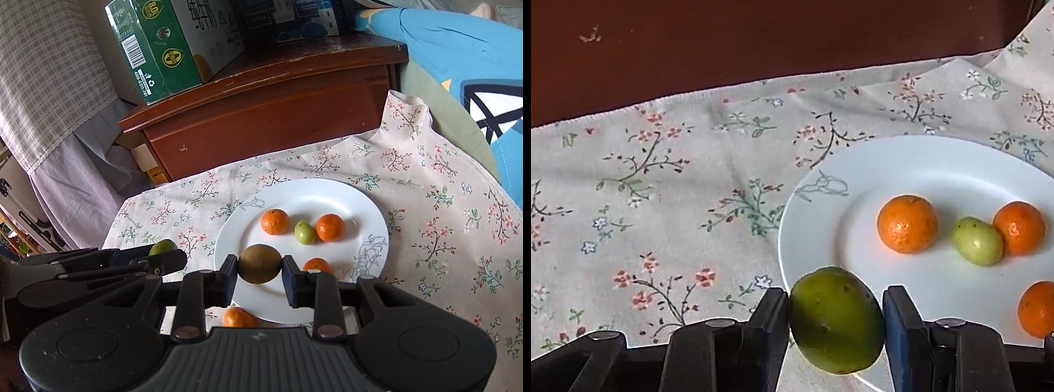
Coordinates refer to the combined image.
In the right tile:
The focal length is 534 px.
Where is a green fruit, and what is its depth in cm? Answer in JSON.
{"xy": [836, 320], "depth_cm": 13.9}
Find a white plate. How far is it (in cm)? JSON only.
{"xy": [825, 243], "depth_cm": 28.5}
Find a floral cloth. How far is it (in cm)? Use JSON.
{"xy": [553, 222], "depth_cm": 28.4}
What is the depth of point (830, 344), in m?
0.139
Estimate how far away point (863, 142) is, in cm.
36.1
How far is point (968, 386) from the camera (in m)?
0.080
